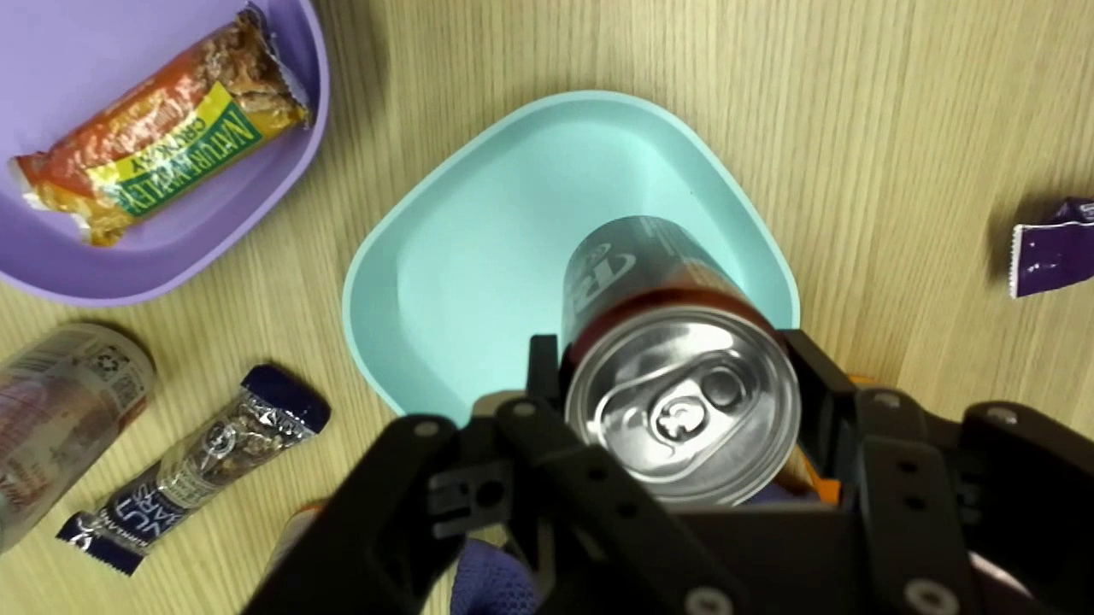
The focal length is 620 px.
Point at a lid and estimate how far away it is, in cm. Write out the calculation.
Location: (685, 398)
Opposite edges: (607, 333), (780, 468)
Span in pixels = sqrt((780 - 607)^2 + (468 - 333)^2) = 219 px
Physical span ≈ 5.2 cm
Distance = focal length * physical span / span in pixels = 620 * 5.2 / 219 = 14.7 cm
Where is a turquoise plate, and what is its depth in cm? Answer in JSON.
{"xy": [591, 159], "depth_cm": 28.0}
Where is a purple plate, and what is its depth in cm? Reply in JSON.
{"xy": [81, 48], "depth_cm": 25.0}
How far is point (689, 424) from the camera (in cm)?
14.9
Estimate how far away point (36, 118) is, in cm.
26.0
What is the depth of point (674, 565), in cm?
7.3
